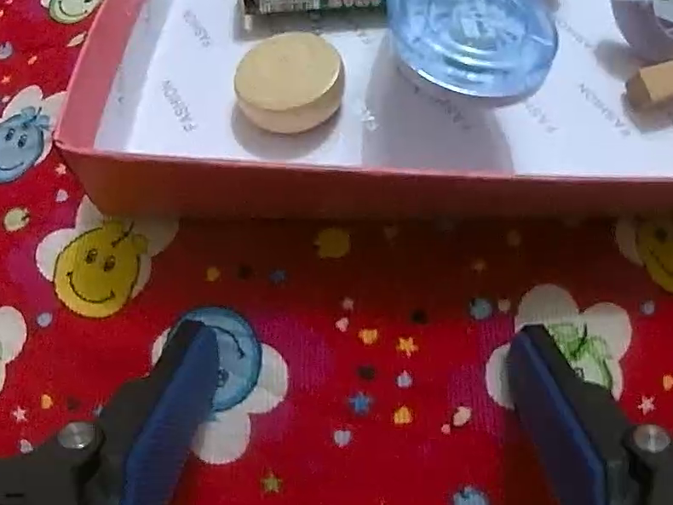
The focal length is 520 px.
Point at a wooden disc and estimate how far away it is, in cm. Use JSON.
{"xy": [289, 80], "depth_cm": 13.8}
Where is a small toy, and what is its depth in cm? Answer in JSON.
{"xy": [648, 11], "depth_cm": 15.2}
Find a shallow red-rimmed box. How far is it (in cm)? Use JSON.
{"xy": [147, 180], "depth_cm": 11.0}
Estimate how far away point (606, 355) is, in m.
0.12
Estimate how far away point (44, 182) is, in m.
0.14
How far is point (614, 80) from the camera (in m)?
0.16
